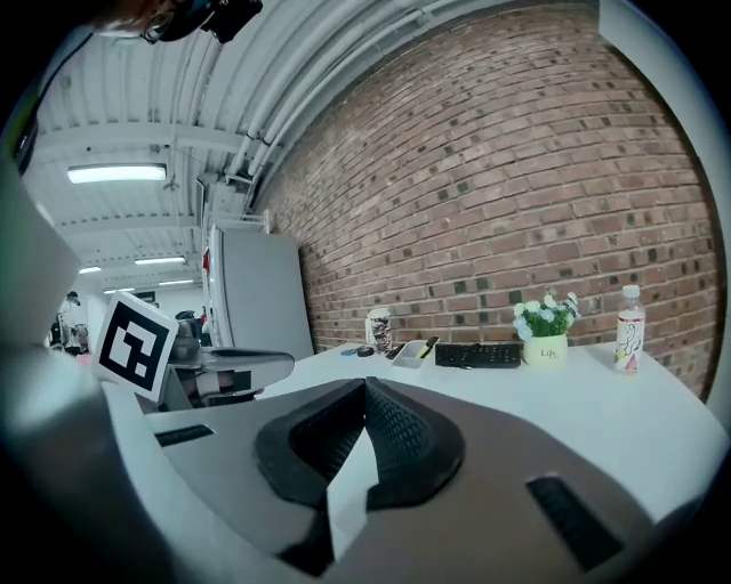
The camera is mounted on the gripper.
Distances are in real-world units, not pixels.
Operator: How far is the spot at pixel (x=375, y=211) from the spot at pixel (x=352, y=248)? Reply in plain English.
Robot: Looks like 220 mm.
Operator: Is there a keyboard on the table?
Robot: Yes, there is.
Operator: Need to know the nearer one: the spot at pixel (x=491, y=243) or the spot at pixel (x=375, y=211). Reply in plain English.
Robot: The spot at pixel (x=491, y=243), I think.
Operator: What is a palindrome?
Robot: A palindrome is a word or phrase that reads the same forwards and backwards.
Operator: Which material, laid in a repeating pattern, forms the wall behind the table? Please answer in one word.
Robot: Brick
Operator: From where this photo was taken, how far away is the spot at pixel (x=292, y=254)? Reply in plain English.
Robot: The depth is 1103 mm.
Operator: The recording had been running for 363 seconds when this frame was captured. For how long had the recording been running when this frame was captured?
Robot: 363 seconds
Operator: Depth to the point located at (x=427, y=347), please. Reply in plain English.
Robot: Roughly 398 mm.
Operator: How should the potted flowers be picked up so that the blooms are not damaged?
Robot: Grip the pot, not the flowers.
